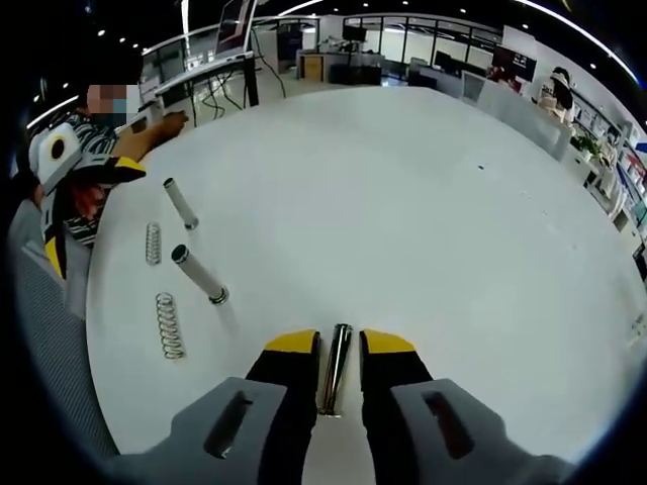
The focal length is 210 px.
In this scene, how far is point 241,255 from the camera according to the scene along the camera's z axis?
0.553ft

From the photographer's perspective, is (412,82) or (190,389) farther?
(412,82)

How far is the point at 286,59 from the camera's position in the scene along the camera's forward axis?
12.039ft

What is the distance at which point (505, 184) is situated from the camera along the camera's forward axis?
255 mm

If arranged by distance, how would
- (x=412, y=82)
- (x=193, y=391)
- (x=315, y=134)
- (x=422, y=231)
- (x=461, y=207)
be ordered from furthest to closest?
(x=412, y=82), (x=315, y=134), (x=461, y=207), (x=422, y=231), (x=193, y=391)

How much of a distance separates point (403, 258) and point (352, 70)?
4.737 meters

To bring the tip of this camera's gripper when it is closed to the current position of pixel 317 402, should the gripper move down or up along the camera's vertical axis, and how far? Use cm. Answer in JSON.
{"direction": "down", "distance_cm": 3.5}

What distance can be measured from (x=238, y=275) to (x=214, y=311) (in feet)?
0.115

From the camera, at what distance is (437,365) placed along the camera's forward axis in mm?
111

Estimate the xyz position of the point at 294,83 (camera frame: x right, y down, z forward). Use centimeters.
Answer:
(-78.8, -331.1, 362.2)

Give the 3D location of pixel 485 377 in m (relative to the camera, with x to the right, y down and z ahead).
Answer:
(0.110, 0.099, 0.099)

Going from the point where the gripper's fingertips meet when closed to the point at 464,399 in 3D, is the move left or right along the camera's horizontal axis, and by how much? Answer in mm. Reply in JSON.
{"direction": "right", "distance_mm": 37}

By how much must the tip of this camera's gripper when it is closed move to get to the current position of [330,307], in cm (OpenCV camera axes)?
(-0.5, -1.5, 1.6)

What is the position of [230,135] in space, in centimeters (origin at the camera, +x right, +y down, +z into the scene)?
(-18.9, -19.4, 33.6)

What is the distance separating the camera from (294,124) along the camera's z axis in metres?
0.350

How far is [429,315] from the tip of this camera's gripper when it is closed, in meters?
0.066

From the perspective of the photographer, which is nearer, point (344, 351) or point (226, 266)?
point (344, 351)

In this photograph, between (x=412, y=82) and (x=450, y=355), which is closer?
(x=450, y=355)

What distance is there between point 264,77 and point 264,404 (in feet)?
16.959

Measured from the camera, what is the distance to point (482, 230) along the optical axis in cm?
18.8

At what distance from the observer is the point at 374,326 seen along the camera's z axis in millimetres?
132

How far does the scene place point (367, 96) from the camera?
50.3 centimetres

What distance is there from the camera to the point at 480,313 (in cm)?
13.2

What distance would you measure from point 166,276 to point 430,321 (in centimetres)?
22.4

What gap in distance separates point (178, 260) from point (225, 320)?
0.191 feet

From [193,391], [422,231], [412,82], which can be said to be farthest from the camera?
[412,82]

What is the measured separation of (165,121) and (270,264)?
0.660m
